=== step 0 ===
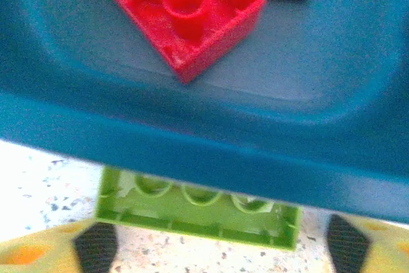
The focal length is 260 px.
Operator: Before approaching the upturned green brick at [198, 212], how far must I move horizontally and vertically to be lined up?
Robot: left by 0.7 centimeters, up by 0.8 centimeters
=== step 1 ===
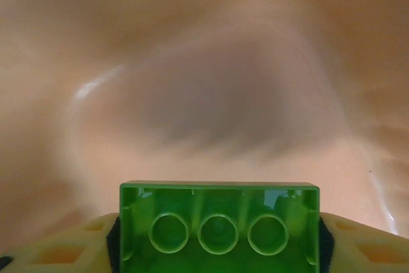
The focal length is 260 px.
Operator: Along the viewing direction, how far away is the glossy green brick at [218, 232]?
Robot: ~8.2 centimeters
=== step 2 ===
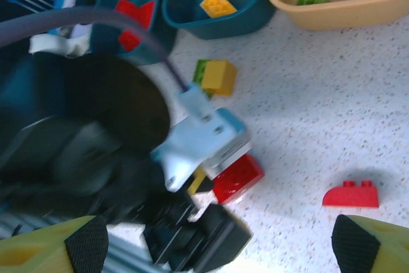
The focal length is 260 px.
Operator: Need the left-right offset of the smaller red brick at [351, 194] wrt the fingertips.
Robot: right by 12.3 centimeters
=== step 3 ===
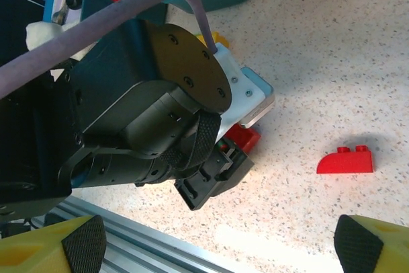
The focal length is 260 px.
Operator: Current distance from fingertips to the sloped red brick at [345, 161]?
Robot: ~18.4 centimeters
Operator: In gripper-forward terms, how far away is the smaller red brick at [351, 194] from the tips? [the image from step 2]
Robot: ~12.3 centimeters
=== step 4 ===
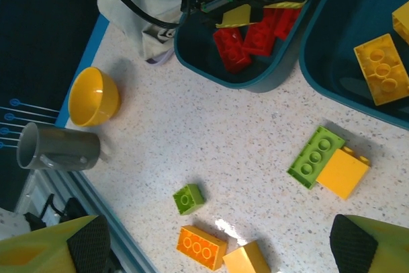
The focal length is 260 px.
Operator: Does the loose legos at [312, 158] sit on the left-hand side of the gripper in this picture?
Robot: no
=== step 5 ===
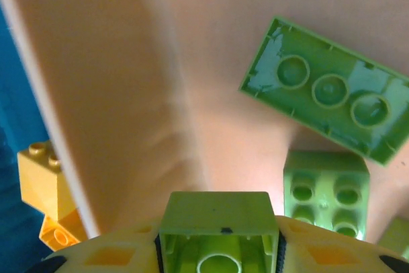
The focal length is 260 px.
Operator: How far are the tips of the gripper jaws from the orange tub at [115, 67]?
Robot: ~7.4 centimeters
